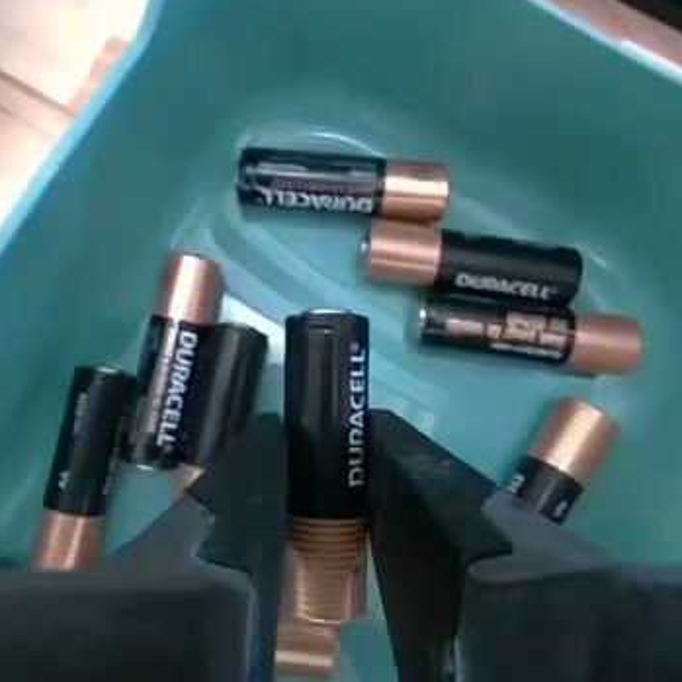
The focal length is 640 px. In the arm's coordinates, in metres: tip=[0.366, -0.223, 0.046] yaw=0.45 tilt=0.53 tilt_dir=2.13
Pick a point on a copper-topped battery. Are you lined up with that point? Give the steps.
Copper-topped battery: pixel (325, 448)
Spot straight below the gripper: (315, 446)
Error right in the image ≈ 0.001 m
Error up in the image ≈ 0.000 m
Image right, in the arm's axes = (cos(yaw), sin(yaw)) = (cos(0.45), sin(0.45)) = (0.900, 0.435)
Image up, in the arm's axes = (-sin(yaw), cos(yaw)) = (-0.435, 0.900)
Move = error right × image right + error up × image up = 0.001 × (0.900, 0.435) + 0.000 × (-0.435, 0.900) = (0.001, 0.000) m
New position = tip + move = (0.366, -0.223) + (0.001, 0.000) = (0.367, -0.223) m
Distance to move = √(0.001² + 0.000²) = 0.001 m
Lined up (within 0.02 m)? 0.001 < 0.02, so yes
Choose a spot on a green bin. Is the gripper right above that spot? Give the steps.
Green bin: pixel (14, 331)
Spot straight below the gripper: (315, 446)
Error right in the image ≈ -0.058 m
Error up in the image ≈ 0.022 m
Image right, in the arm's axes = (cos(yaw), sin(yaw)) = (cos(0.45), sin(0.45)) = (0.900, 0.435)
Image up, in the arm's axes = (-sin(yaw), cos(yaw)) = (-0.435, 0.900)
Move = error right × image right + error up × image up = -0.058 × (0.900, 0.435) + 0.022 × (-0.435, 0.900) = (-0.062, -0.005) m
New position = tip + move = (0.366, -0.223) + (-0.062, -0.005) = (0.304, -0.228) m
Distance to move = √((-0.062)² + (-0.005)²) = 0.062 m
Lined up (within 0.02 m)? 0.062 ≥ 0.02, so no
